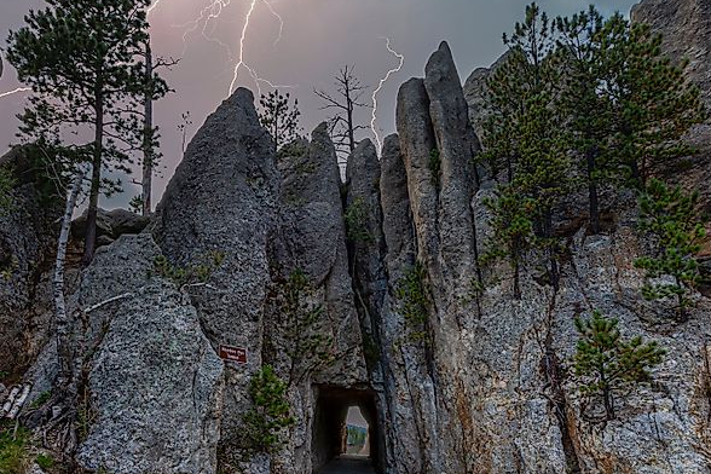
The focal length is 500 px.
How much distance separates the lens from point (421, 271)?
20.2m

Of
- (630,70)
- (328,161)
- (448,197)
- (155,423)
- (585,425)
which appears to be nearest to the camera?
(155,423)

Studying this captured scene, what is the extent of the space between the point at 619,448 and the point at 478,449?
467 centimetres

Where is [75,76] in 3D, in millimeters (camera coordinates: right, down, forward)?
(-9950, -5688, 16915)

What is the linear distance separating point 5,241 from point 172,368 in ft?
31.3

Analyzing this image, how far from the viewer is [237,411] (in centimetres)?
1443

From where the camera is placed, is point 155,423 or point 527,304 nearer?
point 155,423

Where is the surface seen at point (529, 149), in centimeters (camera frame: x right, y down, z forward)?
(567, -290, 1698)

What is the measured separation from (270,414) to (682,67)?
50.8 feet

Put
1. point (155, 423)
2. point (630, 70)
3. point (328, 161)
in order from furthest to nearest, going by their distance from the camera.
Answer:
point (328, 161), point (630, 70), point (155, 423)

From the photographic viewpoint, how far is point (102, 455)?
1039 centimetres

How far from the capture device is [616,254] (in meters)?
15.9

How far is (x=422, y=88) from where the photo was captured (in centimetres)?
2303

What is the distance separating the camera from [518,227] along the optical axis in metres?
16.5

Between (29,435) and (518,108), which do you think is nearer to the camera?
(29,435)

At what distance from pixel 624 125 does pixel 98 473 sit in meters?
17.4

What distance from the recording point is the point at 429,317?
1973cm

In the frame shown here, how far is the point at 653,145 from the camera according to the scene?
650 inches

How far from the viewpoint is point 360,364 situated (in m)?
21.3

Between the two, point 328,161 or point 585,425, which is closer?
point 585,425

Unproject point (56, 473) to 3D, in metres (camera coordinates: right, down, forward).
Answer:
(-6.40, 5.05, 10.29)

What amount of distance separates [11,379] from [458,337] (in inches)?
581

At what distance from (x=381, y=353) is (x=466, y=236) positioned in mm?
6555
